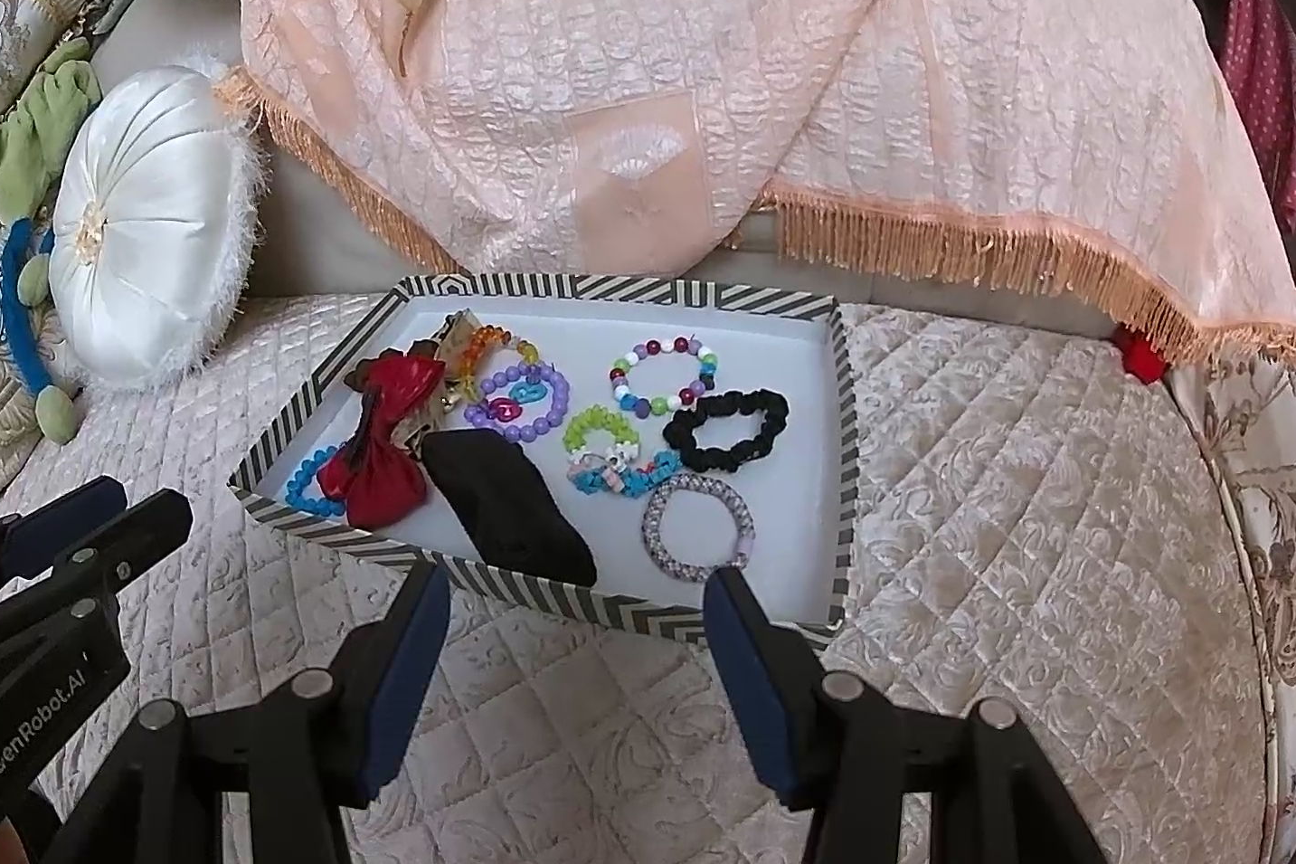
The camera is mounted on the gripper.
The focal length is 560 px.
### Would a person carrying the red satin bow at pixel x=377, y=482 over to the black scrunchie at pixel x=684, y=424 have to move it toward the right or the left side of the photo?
right

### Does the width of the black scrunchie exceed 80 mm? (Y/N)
N.

